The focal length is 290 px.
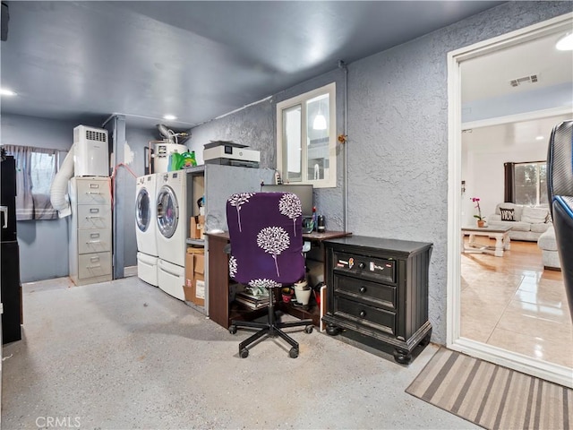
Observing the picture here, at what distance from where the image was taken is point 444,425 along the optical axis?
144 centimetres

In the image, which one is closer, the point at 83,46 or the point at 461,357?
the point at 461,357

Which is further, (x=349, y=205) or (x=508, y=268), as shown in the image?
(x=508, y=268)

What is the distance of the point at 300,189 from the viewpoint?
2898mm

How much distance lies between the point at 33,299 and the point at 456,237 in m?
4.50

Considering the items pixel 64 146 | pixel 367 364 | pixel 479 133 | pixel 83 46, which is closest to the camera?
pixel 367 364

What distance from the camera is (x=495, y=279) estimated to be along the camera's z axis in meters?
4.00

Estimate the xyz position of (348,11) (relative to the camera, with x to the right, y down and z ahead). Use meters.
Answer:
(0.43, -1.42, 1.98)

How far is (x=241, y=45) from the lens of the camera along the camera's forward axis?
2438 millimetres

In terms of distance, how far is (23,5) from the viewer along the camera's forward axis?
75.7 inches

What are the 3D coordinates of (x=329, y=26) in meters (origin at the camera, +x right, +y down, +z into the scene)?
(0.32, -1.43, 2.16)

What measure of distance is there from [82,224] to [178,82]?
242 cm

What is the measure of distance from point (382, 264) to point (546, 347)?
1416 mm

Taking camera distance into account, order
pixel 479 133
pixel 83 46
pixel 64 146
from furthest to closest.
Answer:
pixel 479 133 > pixel 64 146 > pixel 83 46

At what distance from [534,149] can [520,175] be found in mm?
785

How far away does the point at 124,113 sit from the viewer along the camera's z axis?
4.25m

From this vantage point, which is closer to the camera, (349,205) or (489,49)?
(489,49)

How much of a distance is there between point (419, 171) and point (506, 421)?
5.47 ft

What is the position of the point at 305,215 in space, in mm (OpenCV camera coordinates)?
(197, 5, 2922)

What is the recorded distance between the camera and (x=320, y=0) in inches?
73.5

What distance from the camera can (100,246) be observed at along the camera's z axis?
13.6ft

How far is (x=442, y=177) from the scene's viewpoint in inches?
87.3

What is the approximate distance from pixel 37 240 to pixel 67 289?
4.08ft
